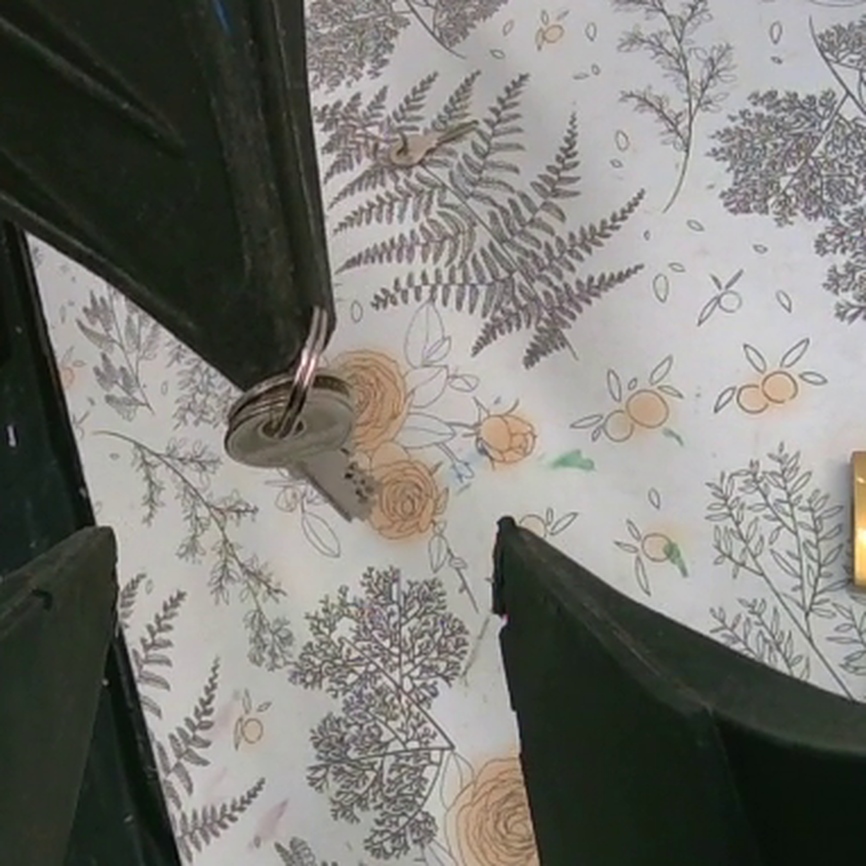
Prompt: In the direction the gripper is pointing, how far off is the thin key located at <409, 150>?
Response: 0.22 m

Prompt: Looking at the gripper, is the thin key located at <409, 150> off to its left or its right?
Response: Right

